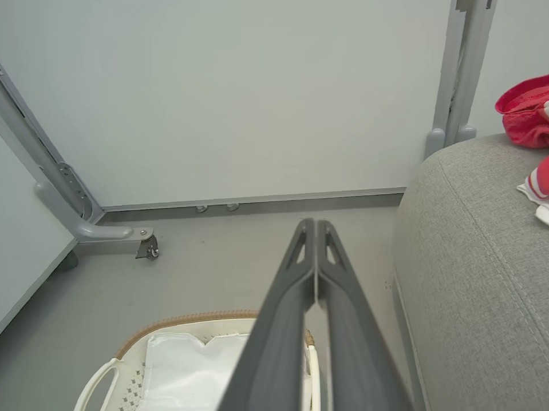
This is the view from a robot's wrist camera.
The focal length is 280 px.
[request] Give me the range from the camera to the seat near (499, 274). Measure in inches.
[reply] 8.4
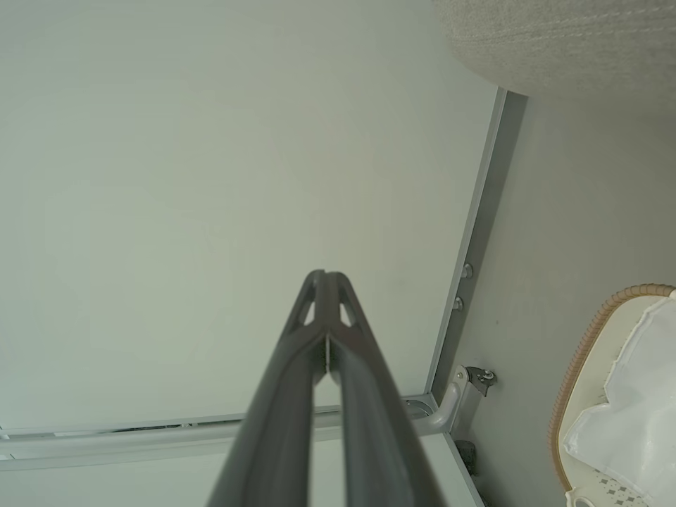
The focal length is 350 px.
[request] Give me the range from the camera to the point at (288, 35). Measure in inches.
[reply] 21.1
